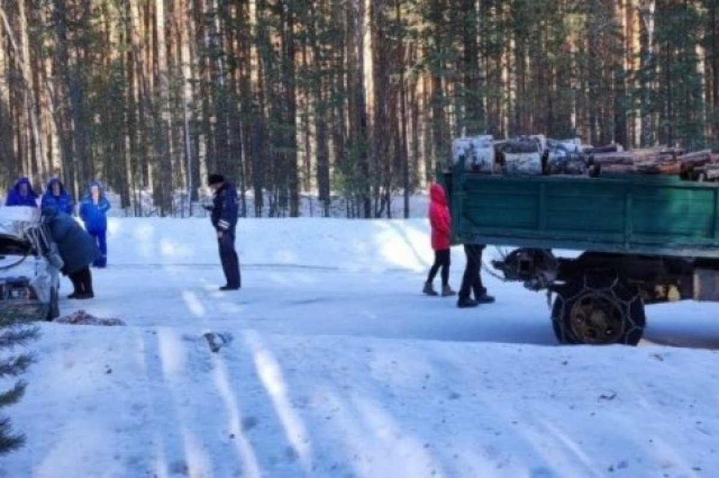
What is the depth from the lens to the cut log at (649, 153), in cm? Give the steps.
Edges: (631, 153), (667, 148)
Actual span across the view: about 35.1 cm
Span in pixels = sqrt((667 - 631)^2 + (153 - 148)^2) = 36 px
Focal length: about 860 px
Distance = focal length * actual span / span in pixels = 860 * 35.1 / 36 = 838.5 cm
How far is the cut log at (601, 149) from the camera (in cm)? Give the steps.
Edges: (584, 150), (622, 147)
Actual span across the view: about 38.9 cm
Span in pixels = sqrt((622 - 584)^2 + (150 - 147)^2) = 38 px
Distance = focal length * actual span / span in pixels = 860 * 38.9 / 38 = 880.4 cm
